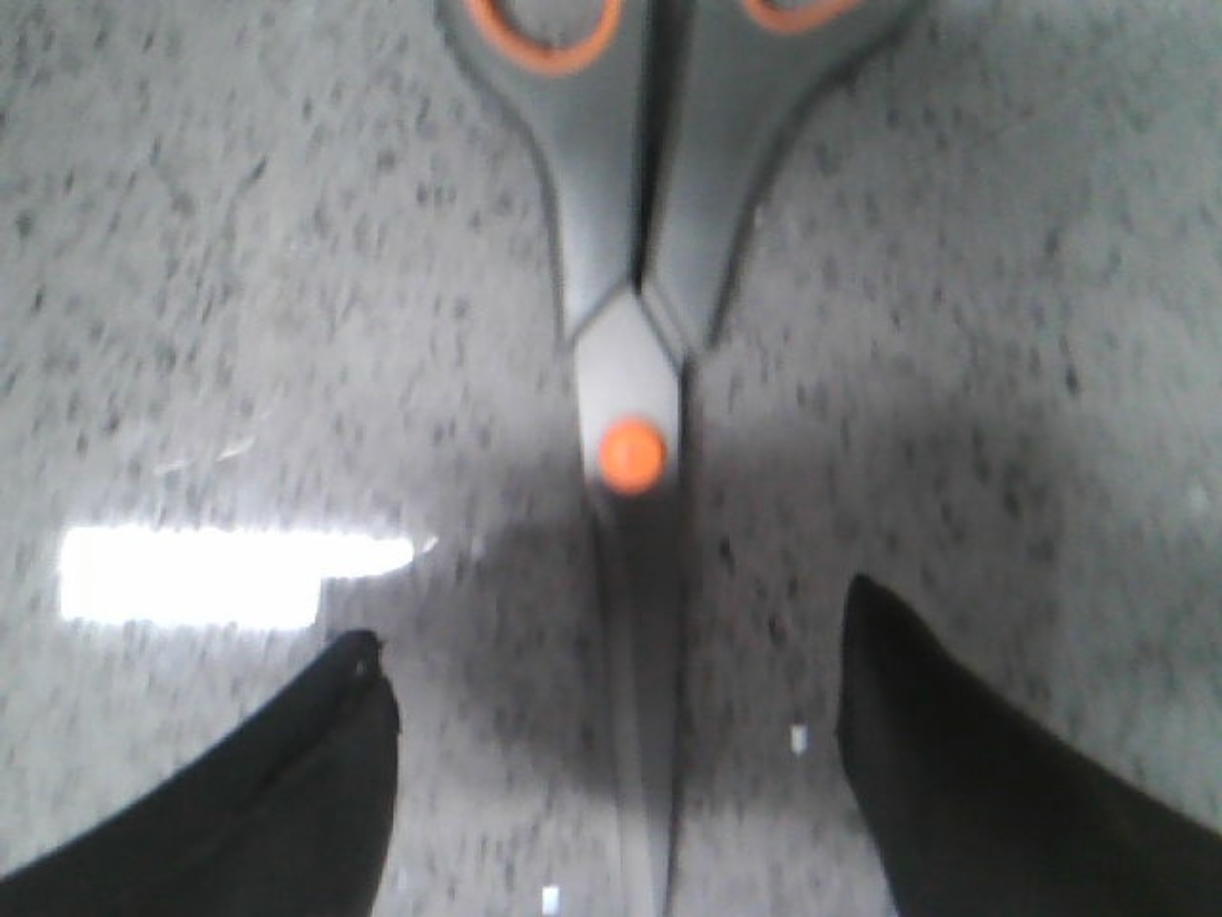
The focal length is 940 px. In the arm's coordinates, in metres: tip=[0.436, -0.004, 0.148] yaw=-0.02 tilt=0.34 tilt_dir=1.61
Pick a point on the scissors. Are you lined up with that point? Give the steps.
Scissors: at (646, 234)
Going straight down, the gripper lands at: (631, 638)
Gap right in the image ≈ 0.004 m
Gap up in the image ≈ 0.062 m
Image right, in the arm's axes = (cos(yaw), sin(yaw)) = (cos(-0.02), sin(-0.02)) = (1.000, -0.020)
Image up, in the arm's axes = (-sin(yaw), cos(yaw)) = (0.020, 1.000)
Move = gap right × image right + gap up × image up = 0.004 × (1.000, -0.020) + 0.062 × (0.020, 1.000) = (0.005, 0.062) m
New position = tip + move = (0.436, -0.004) + (0.005, 0.062) = (0.441, 0.058) m
Length of the move = √(0.005² + 0.062²) = 0.062 m
Lined up (within 0.02 m)? 0.062 ≥ 0.02, so no
